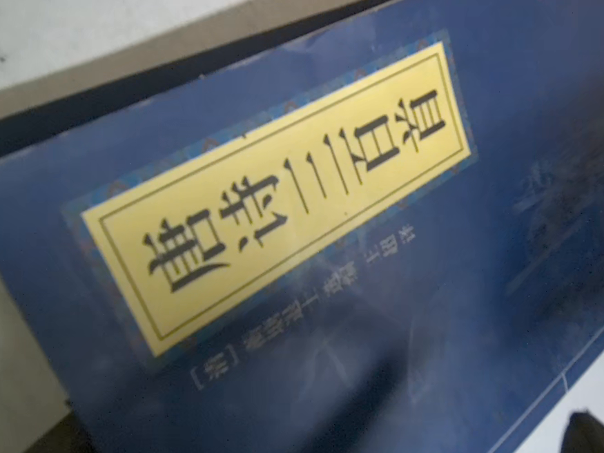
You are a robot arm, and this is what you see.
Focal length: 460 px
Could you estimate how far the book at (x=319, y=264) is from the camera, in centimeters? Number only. 11.1
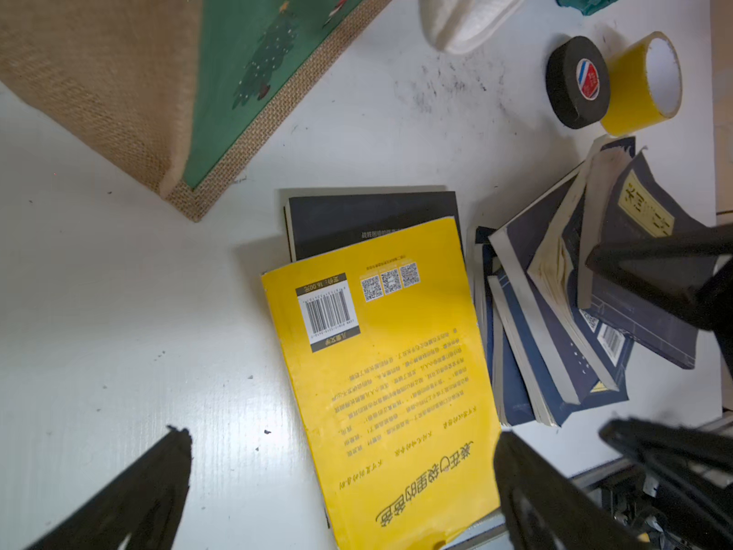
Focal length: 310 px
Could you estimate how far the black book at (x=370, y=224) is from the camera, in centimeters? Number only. 22.7
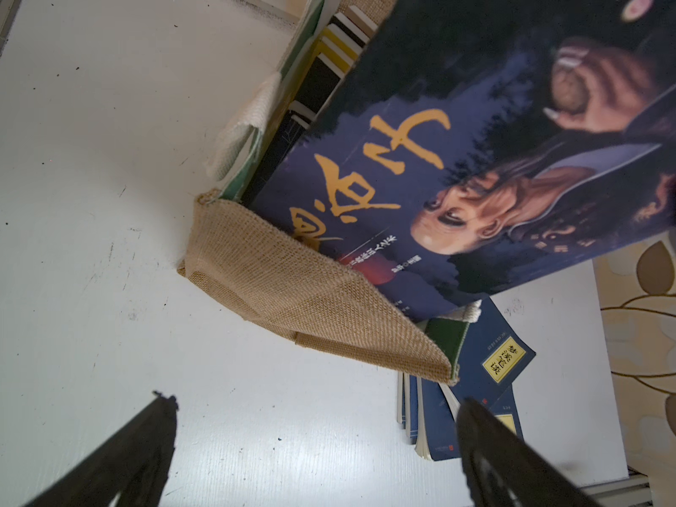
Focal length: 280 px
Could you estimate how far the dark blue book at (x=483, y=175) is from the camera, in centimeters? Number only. 13.2
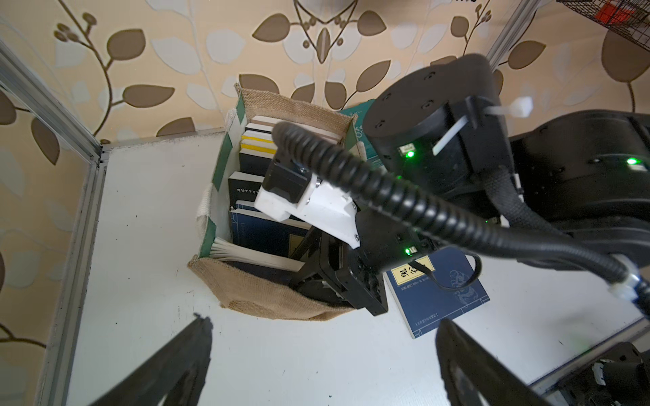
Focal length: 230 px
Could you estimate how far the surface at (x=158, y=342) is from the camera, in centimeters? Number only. 37.2
